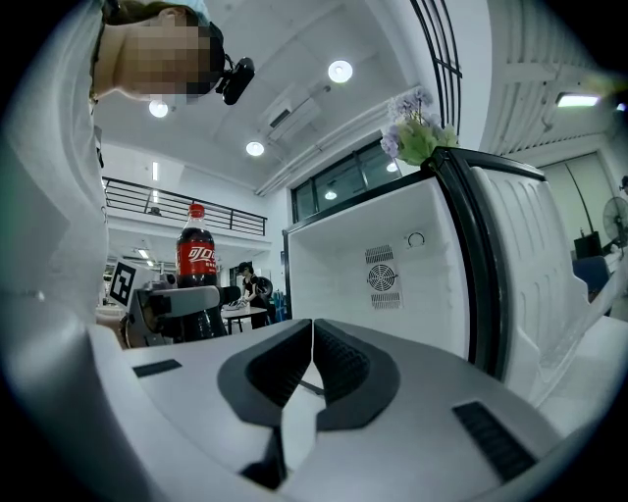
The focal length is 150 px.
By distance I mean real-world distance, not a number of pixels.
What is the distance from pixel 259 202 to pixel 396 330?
18.076 feet

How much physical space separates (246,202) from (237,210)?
0.477m

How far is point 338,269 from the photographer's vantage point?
0.548 m

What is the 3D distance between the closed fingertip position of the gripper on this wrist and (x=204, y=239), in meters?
0.194

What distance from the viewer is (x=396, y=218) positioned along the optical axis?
340 millimetres

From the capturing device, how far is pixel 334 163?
3.928 m

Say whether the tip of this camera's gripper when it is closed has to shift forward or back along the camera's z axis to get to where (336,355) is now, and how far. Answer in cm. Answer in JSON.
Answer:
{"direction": "back", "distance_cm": 2.9}

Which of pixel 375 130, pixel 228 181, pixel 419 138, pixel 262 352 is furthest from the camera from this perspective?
pixel 228 181

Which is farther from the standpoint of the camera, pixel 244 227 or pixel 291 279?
pixel 244 227

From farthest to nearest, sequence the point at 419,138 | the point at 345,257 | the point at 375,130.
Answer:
the point at 375,130, the point at 345,257, the point at 419,138

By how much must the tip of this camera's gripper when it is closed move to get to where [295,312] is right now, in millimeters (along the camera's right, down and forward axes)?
(-44, 124, 273)

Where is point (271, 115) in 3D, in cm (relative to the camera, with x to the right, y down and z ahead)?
(-101.8, -309.5, 271.6)

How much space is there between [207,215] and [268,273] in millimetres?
2607

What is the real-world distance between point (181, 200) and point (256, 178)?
2.518 metres

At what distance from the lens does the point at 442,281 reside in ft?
1.057

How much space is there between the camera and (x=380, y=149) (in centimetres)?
315.2

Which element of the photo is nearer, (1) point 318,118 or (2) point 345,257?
(2) point 345,257

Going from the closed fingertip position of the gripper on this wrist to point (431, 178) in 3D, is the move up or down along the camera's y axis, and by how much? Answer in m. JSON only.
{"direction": "up", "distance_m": 0.171}

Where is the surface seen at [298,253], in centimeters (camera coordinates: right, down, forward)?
(-4.8, 1.9, 43.9)

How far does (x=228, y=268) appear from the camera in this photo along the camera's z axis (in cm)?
572.2

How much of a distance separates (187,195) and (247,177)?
205.8 cm

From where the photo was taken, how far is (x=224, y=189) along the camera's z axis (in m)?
4.041

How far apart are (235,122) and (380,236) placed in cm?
427.9

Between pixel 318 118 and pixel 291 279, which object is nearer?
pixel 291 279

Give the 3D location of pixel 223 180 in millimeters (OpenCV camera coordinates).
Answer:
(-2904, -2104, 4040)

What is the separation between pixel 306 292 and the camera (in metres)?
0.424

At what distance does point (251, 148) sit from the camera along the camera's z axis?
3472 mm
